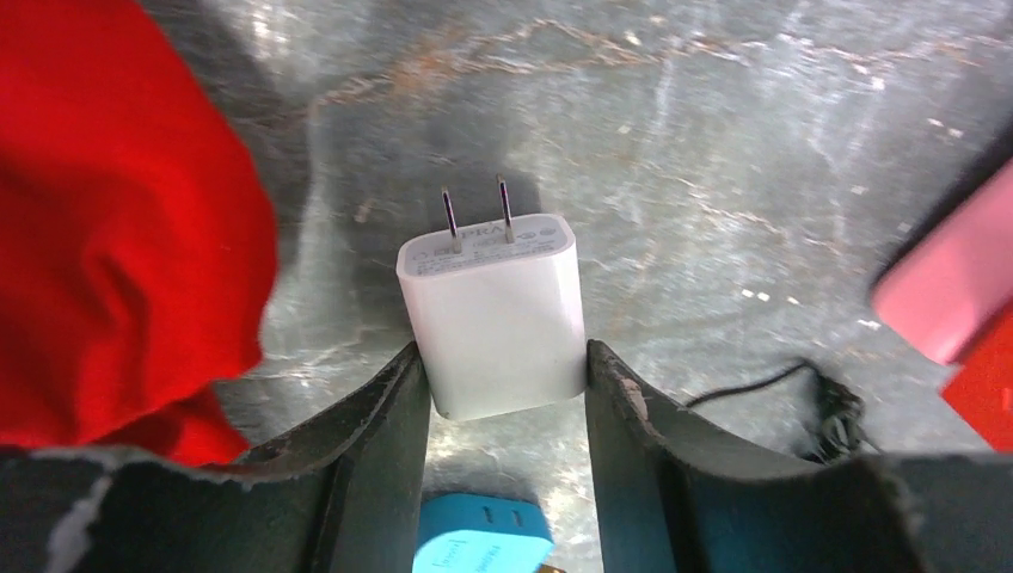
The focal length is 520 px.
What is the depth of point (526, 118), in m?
0.129
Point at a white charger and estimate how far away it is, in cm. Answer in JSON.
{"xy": [486, 275], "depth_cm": 11.5}
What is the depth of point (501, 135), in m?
0.129
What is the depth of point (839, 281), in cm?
18.5
